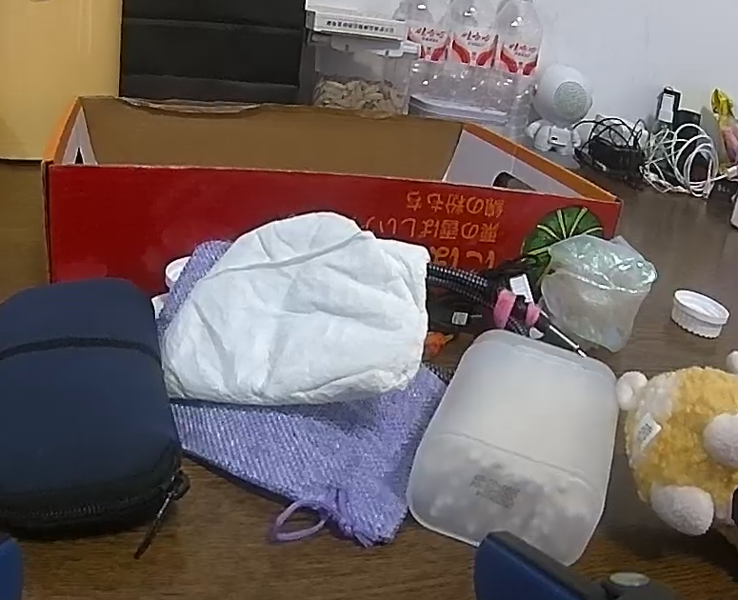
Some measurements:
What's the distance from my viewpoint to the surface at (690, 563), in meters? 0.231 meters, roughly.
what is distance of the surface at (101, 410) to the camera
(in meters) It's 0.209 meters away.
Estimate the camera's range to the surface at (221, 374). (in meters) The surface at (221, 374) sits about 0.253 meters away.
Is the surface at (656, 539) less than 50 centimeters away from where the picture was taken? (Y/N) Y
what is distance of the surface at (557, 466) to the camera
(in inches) I'd estimate 8.3 inches.
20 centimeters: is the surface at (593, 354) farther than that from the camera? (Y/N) Y
